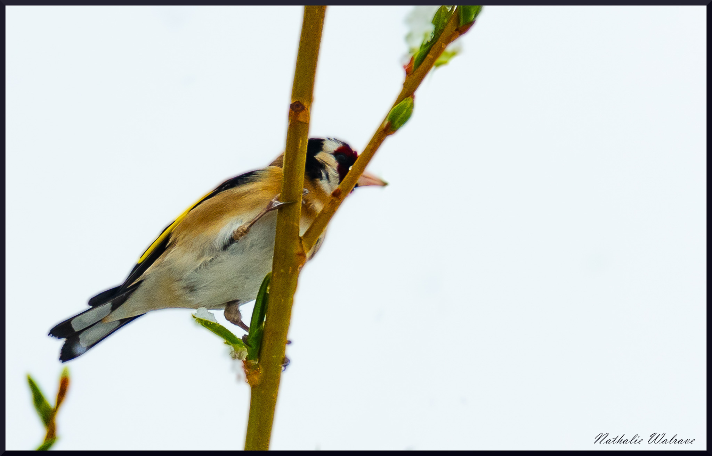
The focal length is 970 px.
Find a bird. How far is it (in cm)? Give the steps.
Pixel: (214, 249)
Endpoints: (61, 351), (354, 152)
Size in pixels = √((354 - 61)² + (351 - 152)²) = 354 px
Real size ≈ 11.3 cm
Depth = focal length · real size / size in pixels = 970 · 11.3 / 354 = 31.0 cm
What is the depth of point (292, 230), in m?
0.210
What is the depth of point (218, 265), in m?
0.297
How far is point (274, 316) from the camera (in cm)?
20.9
